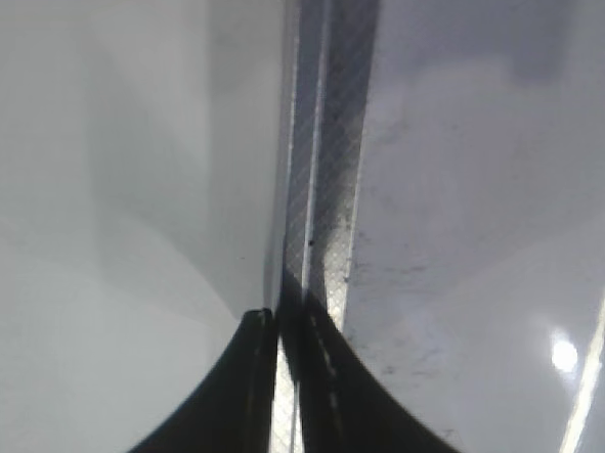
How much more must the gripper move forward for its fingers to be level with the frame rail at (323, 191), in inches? 0.2in ahead.
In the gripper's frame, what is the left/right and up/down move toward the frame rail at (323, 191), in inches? You'd move 0.3in to the right and 1.6in up.
